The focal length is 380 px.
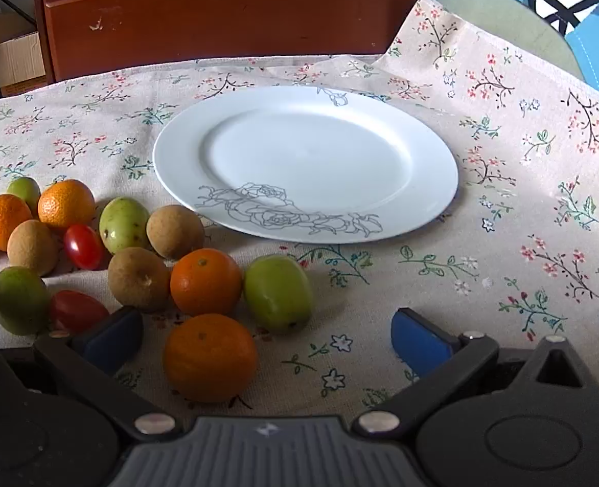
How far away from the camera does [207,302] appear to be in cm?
14.4

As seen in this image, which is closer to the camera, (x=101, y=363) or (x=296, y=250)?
(x=101, y=363)

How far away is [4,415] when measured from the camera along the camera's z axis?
0.047 metres

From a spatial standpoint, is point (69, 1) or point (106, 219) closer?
point (106, 219)

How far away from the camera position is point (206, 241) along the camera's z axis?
0.189m

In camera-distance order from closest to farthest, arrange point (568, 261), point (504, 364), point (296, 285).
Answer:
point (504, 364)
point (296, 285)
point (568, 261)

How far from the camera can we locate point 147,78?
0.349 meters

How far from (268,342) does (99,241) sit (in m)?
0.096

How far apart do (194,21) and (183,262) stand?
0.315 metres

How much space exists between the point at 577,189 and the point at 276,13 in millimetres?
338

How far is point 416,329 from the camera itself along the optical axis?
11.9 cm

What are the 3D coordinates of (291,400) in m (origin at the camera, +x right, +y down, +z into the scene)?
(-0.002, 0.057, 0.131)

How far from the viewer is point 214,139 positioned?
0.852ft

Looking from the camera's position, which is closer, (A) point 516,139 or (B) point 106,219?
(B) point 106,219

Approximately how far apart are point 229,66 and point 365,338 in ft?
1.110

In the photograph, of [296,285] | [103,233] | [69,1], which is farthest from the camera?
[69,1]

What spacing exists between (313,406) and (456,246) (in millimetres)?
123

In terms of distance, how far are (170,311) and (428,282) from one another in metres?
0.121

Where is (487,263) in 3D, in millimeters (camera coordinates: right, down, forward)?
(104, 12, 192)

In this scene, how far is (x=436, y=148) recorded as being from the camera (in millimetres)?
256

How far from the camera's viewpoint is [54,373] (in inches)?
2.68

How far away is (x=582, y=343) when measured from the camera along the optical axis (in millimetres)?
150

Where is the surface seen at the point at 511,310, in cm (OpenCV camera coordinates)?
(10.6, 3.4, 16.7)
